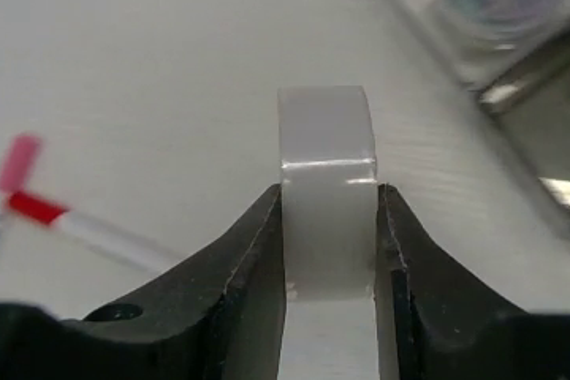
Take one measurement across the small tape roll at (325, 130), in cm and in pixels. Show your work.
Actual size ≈ 5.5 cm
Edge pixels: (325, 88), (333, 298)
Size in pixels = √((333 - 325)² + (298 - 88)²) = 210 px
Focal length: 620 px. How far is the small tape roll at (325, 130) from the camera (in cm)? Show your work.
Depth = focal length · actual size / size in pixels = 620 · 5.5 / 210 = 16.2 cm
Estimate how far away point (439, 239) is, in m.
0.304
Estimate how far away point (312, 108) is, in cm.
16.0
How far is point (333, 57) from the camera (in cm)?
32.0
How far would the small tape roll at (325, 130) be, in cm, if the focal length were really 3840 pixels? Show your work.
Depth = focal length · actual size / size in pixels = 3840 · 5.5 / 210 = 100.6 cm
